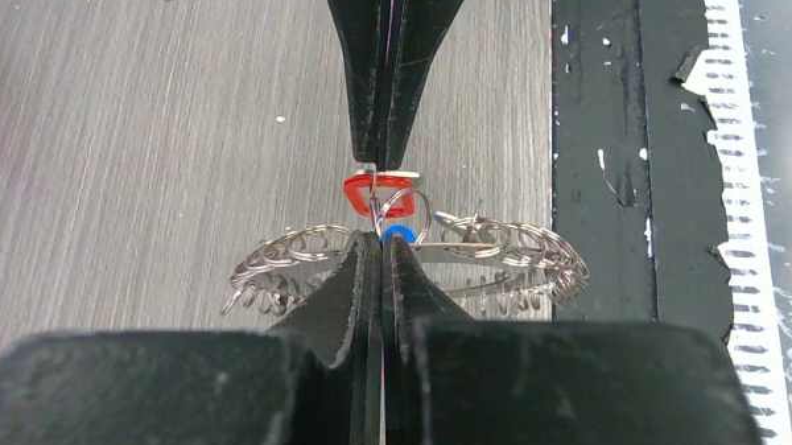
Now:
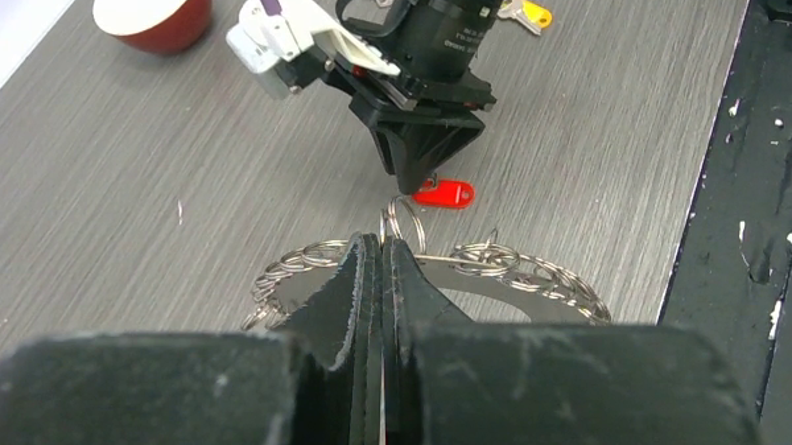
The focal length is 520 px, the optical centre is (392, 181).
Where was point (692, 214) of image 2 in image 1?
[555, 155]
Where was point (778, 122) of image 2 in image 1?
[605, 41]
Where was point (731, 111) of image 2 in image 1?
[563, 40]
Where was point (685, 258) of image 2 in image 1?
[560, 201]
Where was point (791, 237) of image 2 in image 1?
[643, 153]
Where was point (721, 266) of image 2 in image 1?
[593, 199]
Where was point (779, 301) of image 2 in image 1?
[648, 219]
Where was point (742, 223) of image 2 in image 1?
[600, 152]
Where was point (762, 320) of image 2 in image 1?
[639, 241]
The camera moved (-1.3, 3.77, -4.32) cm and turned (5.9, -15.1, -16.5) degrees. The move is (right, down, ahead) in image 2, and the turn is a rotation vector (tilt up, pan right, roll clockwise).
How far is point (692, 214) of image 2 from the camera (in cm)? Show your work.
Match in image 1: (555, 155)
Lens distortion: small
With the camera's turn undone = (555, 155) rotated by (-5.9, 15.1, 16.5) degrees = (715, 284)
Shift in y = 284 - 214 = 70 px
Pixels from centre = 284 - 181 = 103 px
Depth = (focal length * move down - pixels from centre * move ahead) / shift = (520 * 3.77 - 103 * (-4.32)) / 70 = (1960.4 - (-444.96)) / 70 = 2405.36 / 70 = 34.4 cm
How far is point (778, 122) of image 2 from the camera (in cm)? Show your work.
Match in image 1: (605, 41)
Lens distortion: small
With the camera's turn undone = (605, 41) rotated by (-5.9, 15.1, 16.5) degrees = (812, 175)
Shift in y = 175 - 122 = 53 px
Pixels from centre = 175 - 181 = -6 px
Depth = (focal length * move down - pixels from centre * move ahead) / shift = (520 * 3.77 - (-6) * (-4.32)) / 53 = (1960.4 - 25.92) / 53 = 1934.48 / 53 = 36.5 cm
